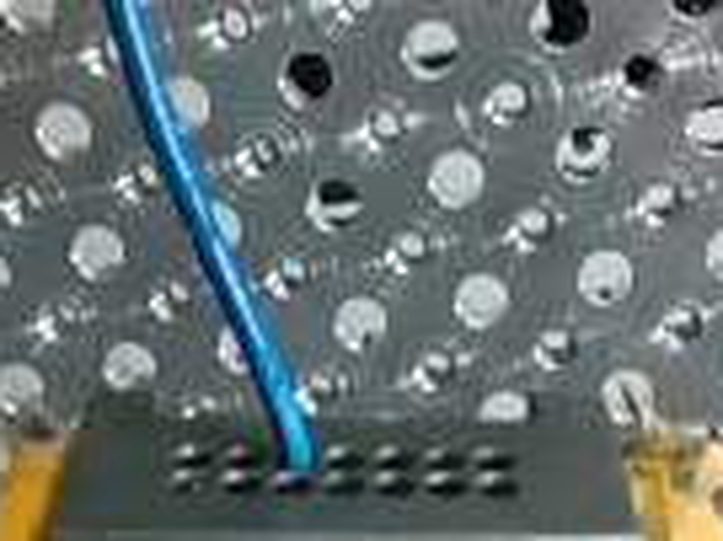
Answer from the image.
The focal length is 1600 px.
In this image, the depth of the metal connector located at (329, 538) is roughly 11.5 cm.
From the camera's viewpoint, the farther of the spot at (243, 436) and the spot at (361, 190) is the spot at (361, 190).
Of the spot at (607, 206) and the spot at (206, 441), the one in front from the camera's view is the spot at (206, 441).
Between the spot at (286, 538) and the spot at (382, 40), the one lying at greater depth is the spot at (382, 40).
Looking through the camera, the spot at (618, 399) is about 26.3 cm away.
